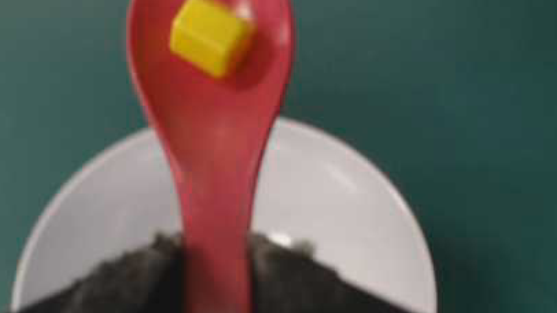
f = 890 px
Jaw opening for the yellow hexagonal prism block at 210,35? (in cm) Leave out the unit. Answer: 1.5
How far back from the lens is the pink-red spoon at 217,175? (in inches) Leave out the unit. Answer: 6.2
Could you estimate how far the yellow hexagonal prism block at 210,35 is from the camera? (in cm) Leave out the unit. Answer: 16.7
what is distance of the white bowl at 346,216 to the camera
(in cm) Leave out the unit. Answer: 35.1
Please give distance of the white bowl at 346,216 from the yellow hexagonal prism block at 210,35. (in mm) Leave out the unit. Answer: 193
